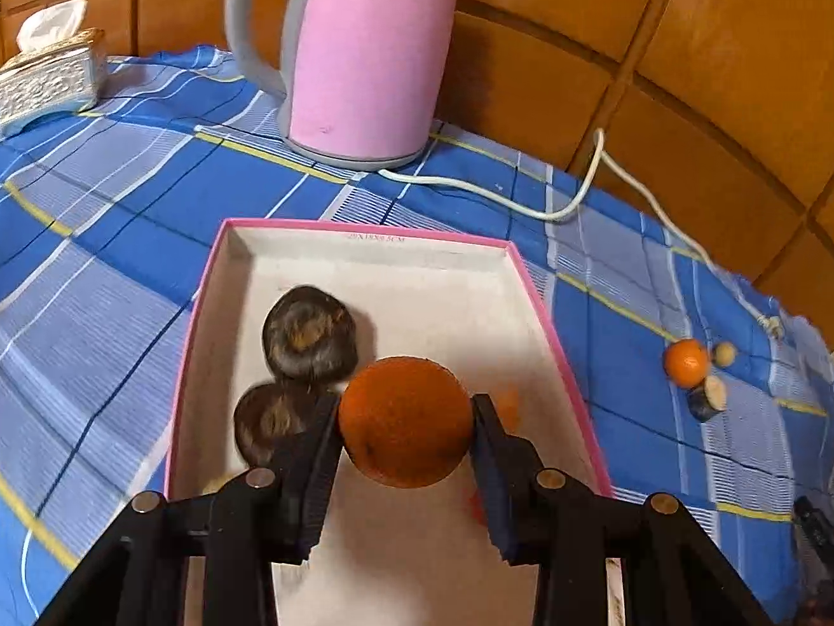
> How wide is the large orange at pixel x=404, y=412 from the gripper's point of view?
0.036 m
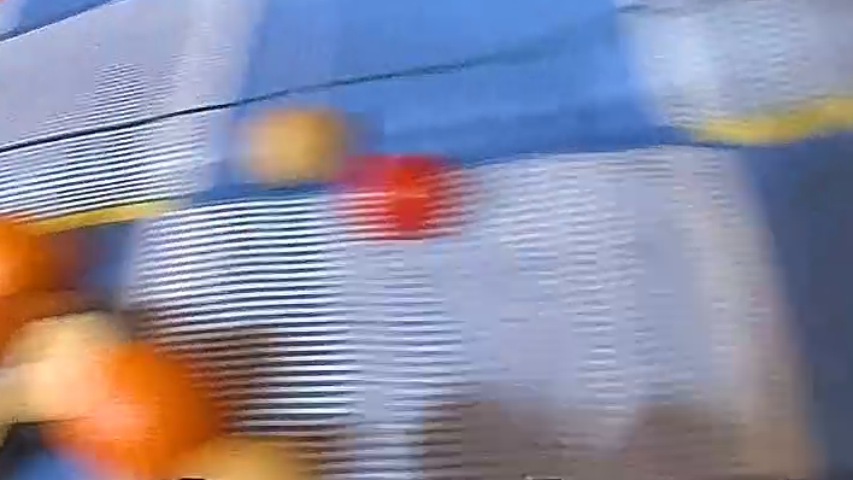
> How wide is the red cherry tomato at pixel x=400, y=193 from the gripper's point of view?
0.030 m
